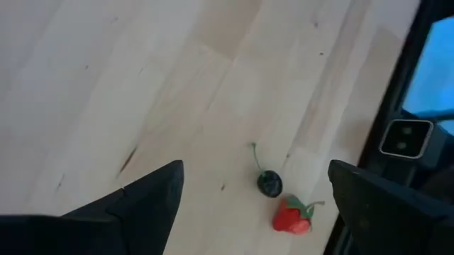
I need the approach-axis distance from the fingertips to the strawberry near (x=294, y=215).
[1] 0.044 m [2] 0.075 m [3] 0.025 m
2
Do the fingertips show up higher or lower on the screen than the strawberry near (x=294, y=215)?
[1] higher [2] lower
1
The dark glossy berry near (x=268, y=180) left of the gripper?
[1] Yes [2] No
2
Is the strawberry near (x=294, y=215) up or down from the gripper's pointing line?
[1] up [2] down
2
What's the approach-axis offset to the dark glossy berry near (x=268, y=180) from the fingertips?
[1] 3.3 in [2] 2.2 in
1
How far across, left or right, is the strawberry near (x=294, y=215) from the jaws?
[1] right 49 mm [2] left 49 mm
1
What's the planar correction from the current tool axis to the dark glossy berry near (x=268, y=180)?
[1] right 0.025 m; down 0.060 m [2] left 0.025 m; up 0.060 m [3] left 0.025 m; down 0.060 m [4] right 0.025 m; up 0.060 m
1
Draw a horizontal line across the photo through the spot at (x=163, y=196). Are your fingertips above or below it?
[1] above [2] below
1
